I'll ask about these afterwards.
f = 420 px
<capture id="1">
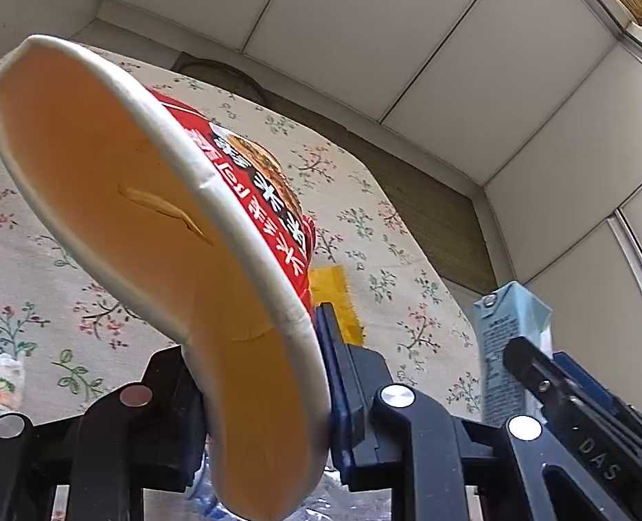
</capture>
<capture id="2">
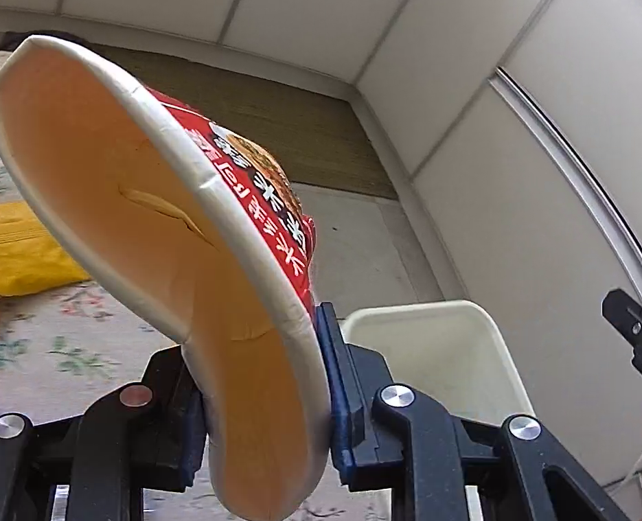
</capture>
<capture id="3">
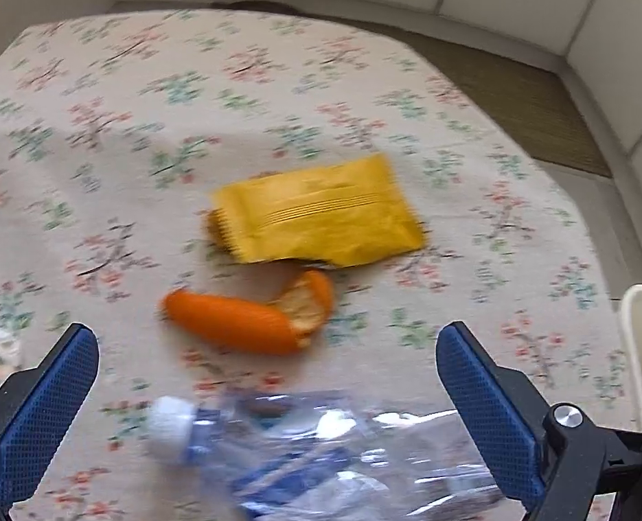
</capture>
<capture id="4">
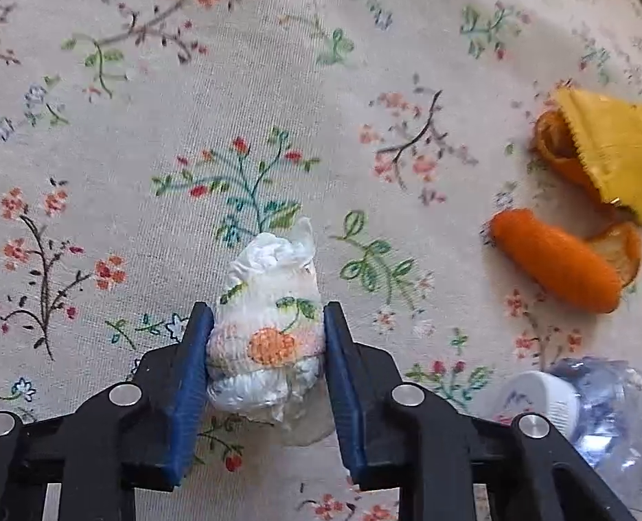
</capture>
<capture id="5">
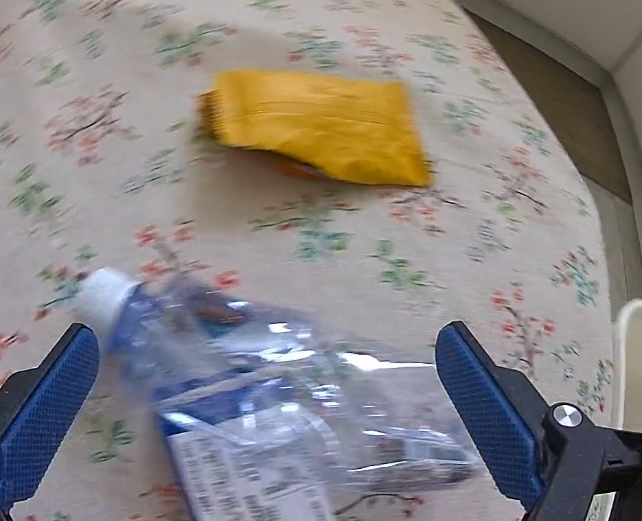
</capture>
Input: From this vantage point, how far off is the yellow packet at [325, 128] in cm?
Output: Approx. 22.0 centimetres.
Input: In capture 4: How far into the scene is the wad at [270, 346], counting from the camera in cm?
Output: Approx. 9.8 centimetres.
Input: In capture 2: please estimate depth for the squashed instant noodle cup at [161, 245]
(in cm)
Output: Approx. 8.3 centimetres.
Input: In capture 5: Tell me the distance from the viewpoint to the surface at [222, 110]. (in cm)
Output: Approx. 20.5 centimetres.
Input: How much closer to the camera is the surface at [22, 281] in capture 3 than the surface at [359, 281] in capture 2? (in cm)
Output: 57.1 centimetres.
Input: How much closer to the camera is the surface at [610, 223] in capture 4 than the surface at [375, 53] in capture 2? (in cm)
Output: 85.0 centimetres.
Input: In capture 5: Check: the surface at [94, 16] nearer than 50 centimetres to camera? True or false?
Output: True.
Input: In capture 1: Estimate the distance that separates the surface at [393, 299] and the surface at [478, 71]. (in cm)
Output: Approx. 79.1 centimetres.
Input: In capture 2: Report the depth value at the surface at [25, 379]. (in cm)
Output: Approx. 20.2 centimetres.
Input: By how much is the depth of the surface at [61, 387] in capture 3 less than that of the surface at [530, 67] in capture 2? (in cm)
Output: 55.7 centimetres.
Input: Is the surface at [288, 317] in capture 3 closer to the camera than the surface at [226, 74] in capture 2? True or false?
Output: True.
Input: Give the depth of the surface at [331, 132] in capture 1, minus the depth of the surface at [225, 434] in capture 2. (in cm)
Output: 97.7 centimetres.
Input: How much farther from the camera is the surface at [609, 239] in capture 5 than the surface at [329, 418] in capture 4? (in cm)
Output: 58.5 centimetres.
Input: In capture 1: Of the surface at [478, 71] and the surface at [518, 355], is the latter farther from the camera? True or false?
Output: False.
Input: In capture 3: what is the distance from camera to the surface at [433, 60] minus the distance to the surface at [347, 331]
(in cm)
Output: Approx. 64.1 centimetres.
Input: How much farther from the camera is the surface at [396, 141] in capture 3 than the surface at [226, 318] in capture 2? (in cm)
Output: 24.0 centimetres.
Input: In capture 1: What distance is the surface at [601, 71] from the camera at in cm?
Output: Approx. 86.1 centimetres.
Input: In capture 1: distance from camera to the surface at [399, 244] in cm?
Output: Approx. 49.2 centimetres.
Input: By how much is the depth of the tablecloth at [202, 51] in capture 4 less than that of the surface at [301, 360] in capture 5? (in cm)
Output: 4.9 centimetres.
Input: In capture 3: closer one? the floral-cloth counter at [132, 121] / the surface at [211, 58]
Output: The floral-cloth counter at [132, 121].
